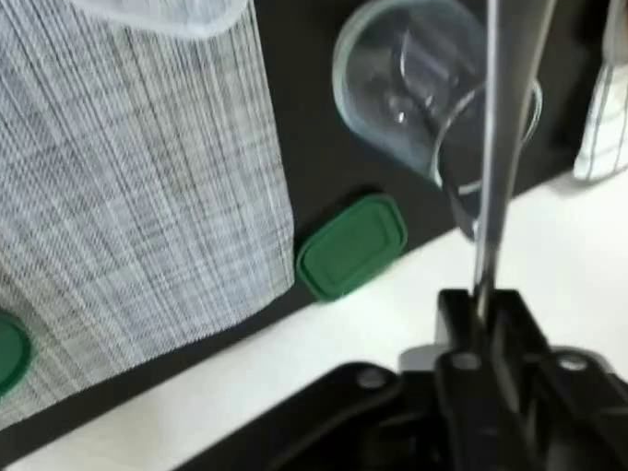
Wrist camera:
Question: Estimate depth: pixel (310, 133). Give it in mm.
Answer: 418 millimeters

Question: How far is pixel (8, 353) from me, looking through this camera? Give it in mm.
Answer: 400 millimeters

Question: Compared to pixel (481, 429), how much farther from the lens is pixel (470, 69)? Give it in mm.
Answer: 244 millimeters

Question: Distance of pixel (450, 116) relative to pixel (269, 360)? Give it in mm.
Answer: 256 millimeters

